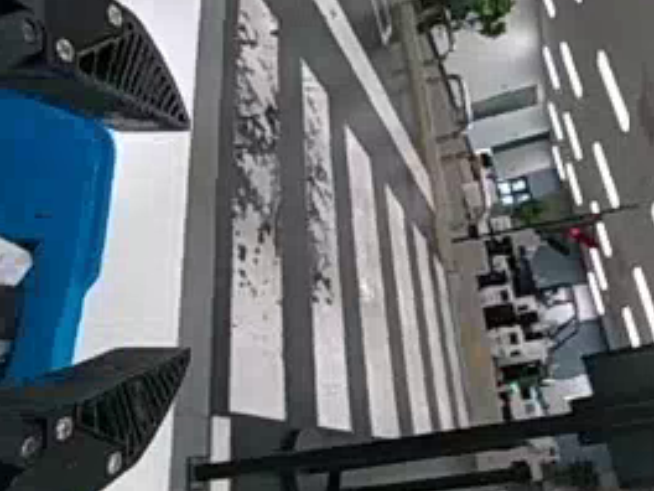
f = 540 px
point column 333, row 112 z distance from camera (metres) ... 3.8
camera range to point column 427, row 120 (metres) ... 7.5
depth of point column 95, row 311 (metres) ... 0.5
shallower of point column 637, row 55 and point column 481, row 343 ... point column 637, row 55
